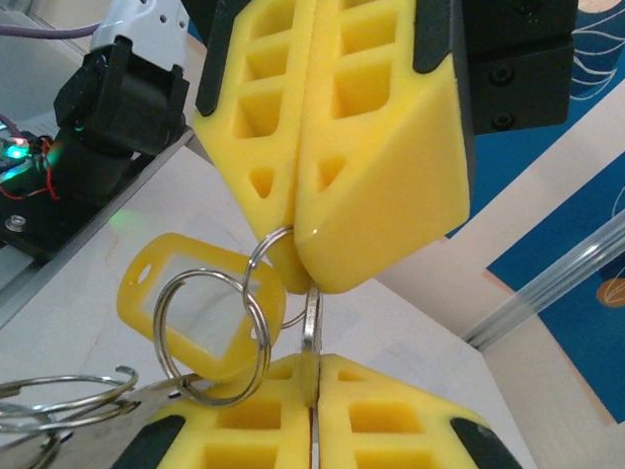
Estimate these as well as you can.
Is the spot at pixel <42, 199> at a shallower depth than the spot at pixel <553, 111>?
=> No.
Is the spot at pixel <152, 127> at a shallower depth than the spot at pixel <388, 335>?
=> Yes.
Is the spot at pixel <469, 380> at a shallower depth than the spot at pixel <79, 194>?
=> No.
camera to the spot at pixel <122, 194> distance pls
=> 42.4 cm.
